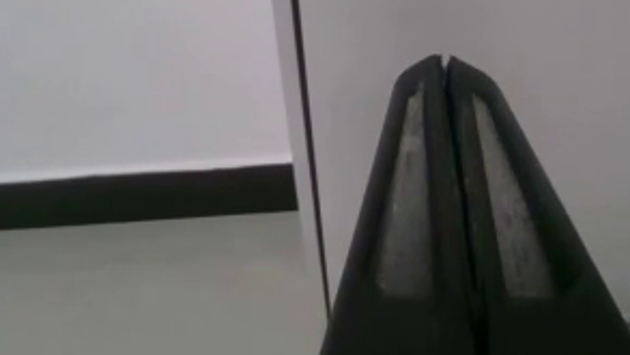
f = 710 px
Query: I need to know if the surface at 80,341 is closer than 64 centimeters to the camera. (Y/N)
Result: N
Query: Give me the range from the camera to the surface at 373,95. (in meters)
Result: 0.416 meters
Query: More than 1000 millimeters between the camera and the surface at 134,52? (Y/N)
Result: N
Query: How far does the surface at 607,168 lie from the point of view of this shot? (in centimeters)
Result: 47.5 centimeters
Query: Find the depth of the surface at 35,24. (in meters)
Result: 0.741 meters
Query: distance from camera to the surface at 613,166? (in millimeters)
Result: 473 millimeters
